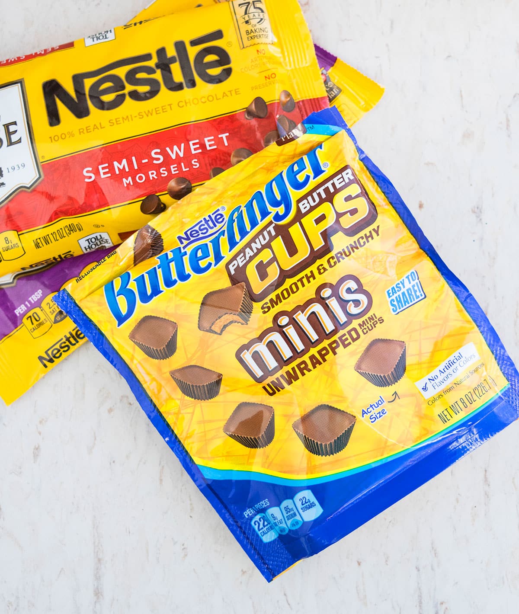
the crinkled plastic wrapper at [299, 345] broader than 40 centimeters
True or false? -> false
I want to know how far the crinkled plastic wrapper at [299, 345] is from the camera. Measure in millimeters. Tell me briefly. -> The crinkled plastic wrapper at [299, 345] has a depth from the camera of 381 millimeters.
